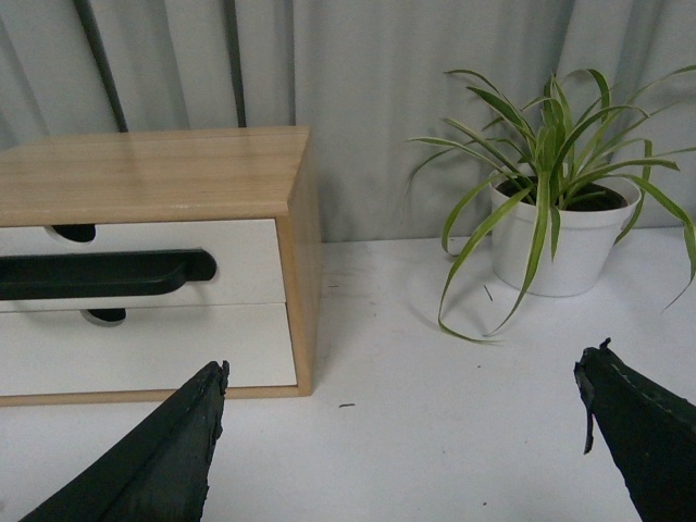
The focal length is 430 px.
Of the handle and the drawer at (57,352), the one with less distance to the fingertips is the handle.
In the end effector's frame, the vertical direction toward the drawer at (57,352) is down.
